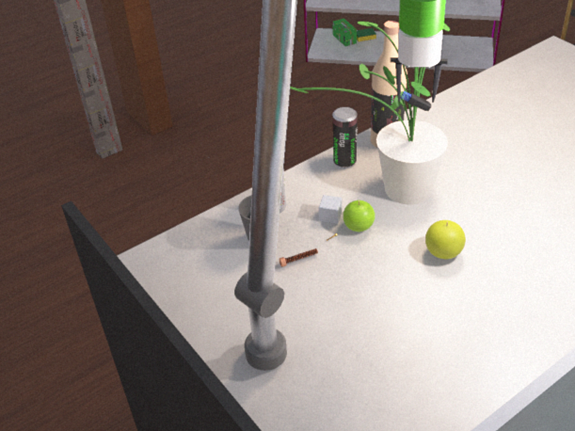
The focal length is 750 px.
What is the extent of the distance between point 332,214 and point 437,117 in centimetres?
45.7

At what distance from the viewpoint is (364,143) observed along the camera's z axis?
1757 mm

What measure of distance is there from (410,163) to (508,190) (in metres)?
0.266

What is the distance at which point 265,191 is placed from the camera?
1.076 m

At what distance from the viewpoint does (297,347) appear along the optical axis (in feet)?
4.360

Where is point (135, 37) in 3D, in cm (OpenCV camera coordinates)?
(-56.1, -65.6, 277.4)

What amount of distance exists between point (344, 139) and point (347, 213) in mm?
206

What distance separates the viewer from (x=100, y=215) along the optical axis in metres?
2.723

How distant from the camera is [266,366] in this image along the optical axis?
4.214ft

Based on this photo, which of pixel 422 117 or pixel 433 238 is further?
pixel 422 117

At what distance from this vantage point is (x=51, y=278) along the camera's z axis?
2.507 m

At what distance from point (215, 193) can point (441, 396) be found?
1674 millimetres

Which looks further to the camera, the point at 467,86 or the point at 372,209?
the point at 467,86

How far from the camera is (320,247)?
59.43 inches

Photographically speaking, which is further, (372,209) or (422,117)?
(422,117)

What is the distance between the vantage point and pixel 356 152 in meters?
1.682

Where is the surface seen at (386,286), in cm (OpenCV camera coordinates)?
(18.8, 13.5, 142.4)
